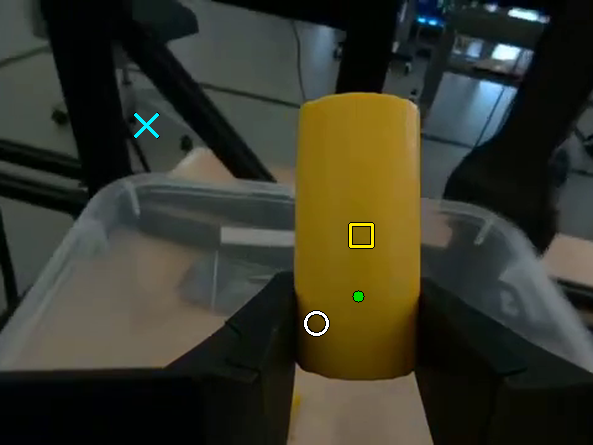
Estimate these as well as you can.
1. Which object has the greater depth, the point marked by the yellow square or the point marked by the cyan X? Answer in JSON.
{"answer": "point marked by the cyan X"}
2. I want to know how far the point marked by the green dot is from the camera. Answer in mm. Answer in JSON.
{"answer_mm": 80}
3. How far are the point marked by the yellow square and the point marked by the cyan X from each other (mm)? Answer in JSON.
{"answer_mm": 2026}
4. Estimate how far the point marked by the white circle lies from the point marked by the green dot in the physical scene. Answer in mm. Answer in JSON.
{"answer_mm": 11}
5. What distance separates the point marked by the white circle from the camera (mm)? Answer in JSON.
{"answer_mm": 83}
